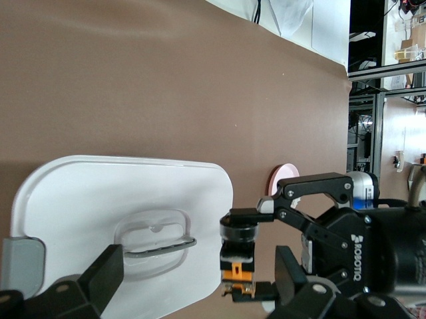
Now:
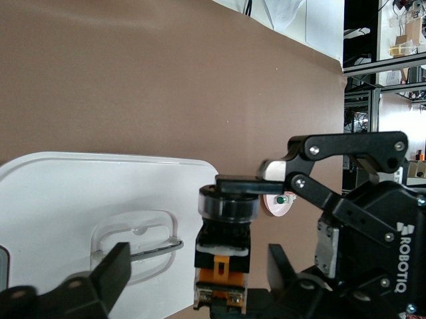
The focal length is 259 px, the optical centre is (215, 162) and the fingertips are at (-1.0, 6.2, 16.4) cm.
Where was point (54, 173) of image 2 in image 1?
[83, 175]
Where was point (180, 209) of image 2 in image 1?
[193, 209]
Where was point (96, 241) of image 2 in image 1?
[118, 237]
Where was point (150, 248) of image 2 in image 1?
[166, 244]
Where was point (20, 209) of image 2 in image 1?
[54, 207]
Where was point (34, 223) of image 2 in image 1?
[66, 220]
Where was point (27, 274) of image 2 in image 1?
[61, 264]
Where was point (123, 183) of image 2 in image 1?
[142, 184]
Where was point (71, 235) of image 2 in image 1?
[97, 232]
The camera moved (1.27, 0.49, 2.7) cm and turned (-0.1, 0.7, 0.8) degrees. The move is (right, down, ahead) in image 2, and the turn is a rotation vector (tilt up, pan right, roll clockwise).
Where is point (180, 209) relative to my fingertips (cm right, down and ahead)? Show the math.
Same point in image 1: (193, 209)
Lens distortion: small
With the camera's turn undone = (193, 209) rotated by (0.1, -0.7, -0.8) degrees = (190, 209)
Disparity in x = 190 - 180 = 10 px
Pixels from centre = 190 - 215 = -25 px
Depth = (focal length * move right - pixels from centre * move ahead) / disparity = (259 * 1.27 - (-25) * 2.7) / 10 = (328.93 - (-67.5)) / 10 = 396.43 / 10 = 39.6 cm
Right of the camera = (x - centre x) * depth / focal length = (180 - 215) * 39.6 / 259 = -5.4 cm
Down from the camera = (y - centre y) * depth / focal length = (209 - 162) * 39.6 / 259 = 7.2 cm
From the fingertips = (right, down, depth) - fingertips = (-5.4, 7.2, 39.6) - (-1.0, 6.2, 16.4) = (-4.4, 1.0, 23.2) cm
Between the fingers? no
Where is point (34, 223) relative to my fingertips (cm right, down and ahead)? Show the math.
Same point in image 1: (66, 220)
Lens distortion: small
With the camera's turn undone = (66, 220) rotated by (0.1, -0.7, -0.8) degrees = (63, 222)
Disparity in x = 63 - 34 = 29 px
Pixels from centre = 63 - 215 = -152 px
Depth = (focal length * move right - pixels from centre * move ahead) / disparity = (259 * 1.27 - (-152) * 2.7) / 29 = (328.93 - (-410.4)) / 29 = 739.33 / 29 = 25.5 cm
Right of the camera: about -18.0 cm
Down from the camera: about 6.1 cm
From the fingertips = (right, down, depth) - fingertips = (-18.0, 6.1, 25.5) - (-1.0, 6.2, 16.4) = (-17.0, -0.1, 9.1) cm
Between the fingers? no
